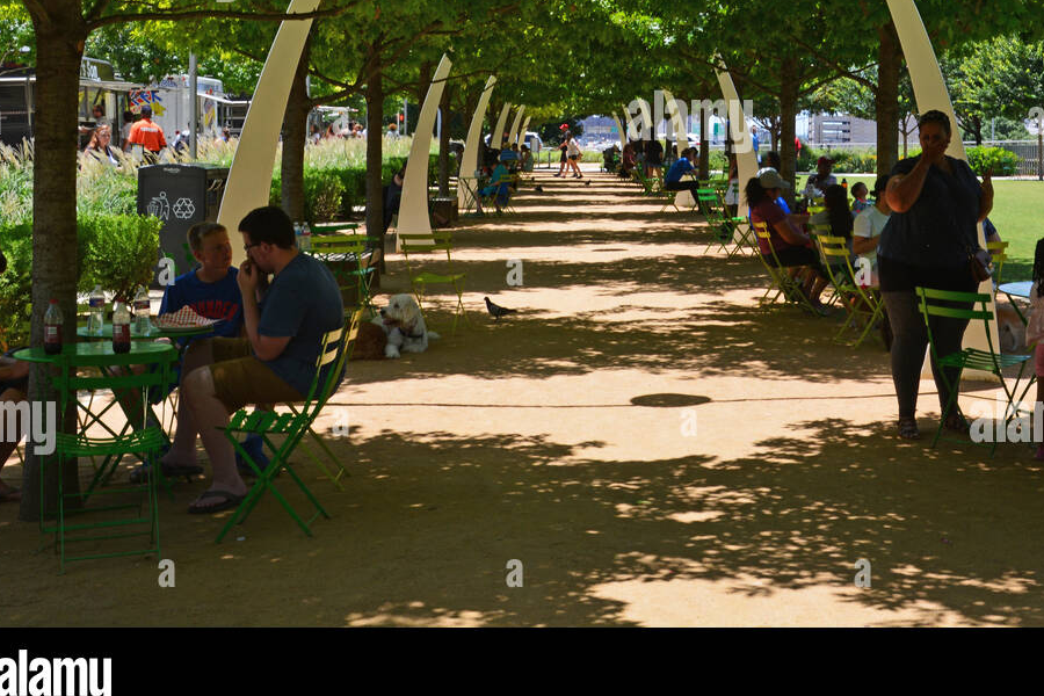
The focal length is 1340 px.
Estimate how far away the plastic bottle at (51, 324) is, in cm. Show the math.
Edge pixels: (53, 300), (52, 354)
Real span ~ 25.5 cm
Apparent span = sqrt((53 - 52)**2 + (354 - 300)**2) = 54 px
Distance from the camera = focal length * real span / apparent span = 1340 * 25.5 / 54 = 632.8 cm
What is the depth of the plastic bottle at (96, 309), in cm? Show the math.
Edge pixels: (96, 288), (95, 338)
Real span ~ 27.2 cm
Apparent span = sqrt((96 - 95)**2 + (338 - 288)**2) = 50 px
Distance from the camera = focal length * real span / apparent span = 1340 * 27.2 / 50 = 729.0 cm
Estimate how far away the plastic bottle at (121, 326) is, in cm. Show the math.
Edge pixels: (121, 300), (121, 353)
Real span ~ 25.7 cm
Apparent span = 353 - 300 = 53 px
Distance from the camera = focal length * real span / apparent span = 1340 * 25.7 / 53 = 649.8 cm
